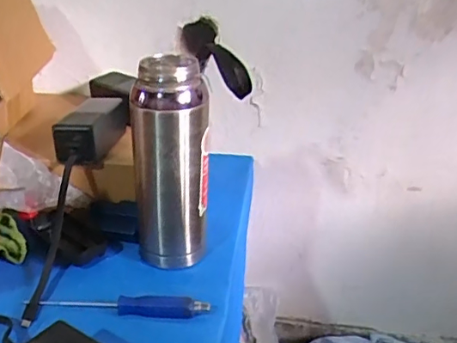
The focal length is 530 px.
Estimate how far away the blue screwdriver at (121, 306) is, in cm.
53.5
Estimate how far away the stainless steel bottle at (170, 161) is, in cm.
57.3
